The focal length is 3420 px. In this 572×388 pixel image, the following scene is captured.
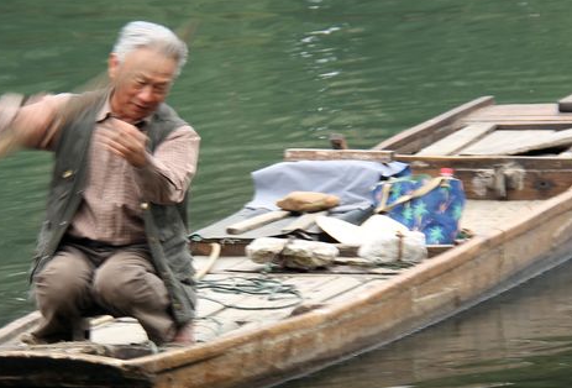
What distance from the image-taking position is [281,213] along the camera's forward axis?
16.3 metres

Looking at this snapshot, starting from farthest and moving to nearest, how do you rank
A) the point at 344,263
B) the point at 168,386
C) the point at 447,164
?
the point at 447,164 > the point at 344,263 > the point at 168,386

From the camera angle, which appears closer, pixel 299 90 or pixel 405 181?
pixel 405 181

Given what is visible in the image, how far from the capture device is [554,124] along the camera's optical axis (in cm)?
1970

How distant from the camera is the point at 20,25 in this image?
3140cm

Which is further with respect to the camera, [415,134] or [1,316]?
[415,134]

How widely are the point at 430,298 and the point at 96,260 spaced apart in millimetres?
2554

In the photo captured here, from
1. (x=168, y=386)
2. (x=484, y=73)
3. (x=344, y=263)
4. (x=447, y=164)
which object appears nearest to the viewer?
(x=168, y=386)

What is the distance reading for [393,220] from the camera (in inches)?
594

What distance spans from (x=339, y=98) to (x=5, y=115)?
43.4ft

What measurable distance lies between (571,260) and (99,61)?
38.7ft

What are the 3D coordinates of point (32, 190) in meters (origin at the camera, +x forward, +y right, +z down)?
(20.23, -1.50, -0.02)

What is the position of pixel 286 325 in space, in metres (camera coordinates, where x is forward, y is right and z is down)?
(12.89, 0.00, 0.50)

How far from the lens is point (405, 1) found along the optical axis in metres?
32.5

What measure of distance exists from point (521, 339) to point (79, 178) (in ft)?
9.71

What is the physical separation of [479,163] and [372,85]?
27.6 ft

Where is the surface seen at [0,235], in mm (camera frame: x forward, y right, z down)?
(18349, -1532, 222)

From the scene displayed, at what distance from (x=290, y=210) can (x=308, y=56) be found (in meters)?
11.8

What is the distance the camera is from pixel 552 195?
17.2 meters

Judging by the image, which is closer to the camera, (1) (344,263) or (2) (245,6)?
(1) (344,263)

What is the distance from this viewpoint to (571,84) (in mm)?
25800

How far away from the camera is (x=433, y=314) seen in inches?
572

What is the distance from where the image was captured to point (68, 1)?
3345 centimetres
